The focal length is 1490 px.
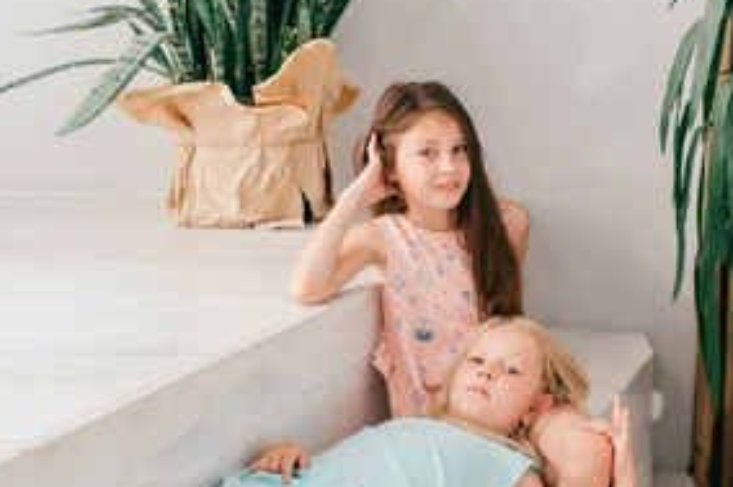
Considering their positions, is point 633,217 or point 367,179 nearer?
point 367,179

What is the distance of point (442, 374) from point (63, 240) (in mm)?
959

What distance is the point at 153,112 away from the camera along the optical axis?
324cm

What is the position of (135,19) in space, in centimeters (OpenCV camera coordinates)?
(-57, -56, 375)

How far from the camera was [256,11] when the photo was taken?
10.6ft

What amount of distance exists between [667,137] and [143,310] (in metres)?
1.34

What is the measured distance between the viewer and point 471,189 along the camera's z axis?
111 inches

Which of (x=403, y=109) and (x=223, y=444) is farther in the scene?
(x=403, y=109)

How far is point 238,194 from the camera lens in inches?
129

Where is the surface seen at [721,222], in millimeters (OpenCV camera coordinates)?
(690, -41, 2868)

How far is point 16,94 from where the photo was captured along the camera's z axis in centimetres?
387

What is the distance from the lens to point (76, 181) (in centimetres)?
387

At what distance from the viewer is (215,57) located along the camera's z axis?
3.28 m

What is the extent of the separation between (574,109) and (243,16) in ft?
2.73

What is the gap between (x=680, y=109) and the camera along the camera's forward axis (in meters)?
3.45

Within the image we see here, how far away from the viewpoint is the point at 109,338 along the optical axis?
83.0 inches

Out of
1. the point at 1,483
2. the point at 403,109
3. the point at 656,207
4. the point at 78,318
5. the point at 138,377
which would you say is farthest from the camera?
the point at 656,207

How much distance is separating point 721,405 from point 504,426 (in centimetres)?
106

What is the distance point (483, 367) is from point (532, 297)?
125 cm

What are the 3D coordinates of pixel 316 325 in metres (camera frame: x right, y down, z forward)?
(-0.08, 0.13, 2.32)

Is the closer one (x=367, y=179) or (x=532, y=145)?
(x=367, y=179)

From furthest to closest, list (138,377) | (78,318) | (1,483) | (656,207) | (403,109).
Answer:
1. (656,207)
2. (403,109)
3. (78,318)
4. (138,377)
5. (1,483)

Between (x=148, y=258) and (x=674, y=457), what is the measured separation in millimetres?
1458
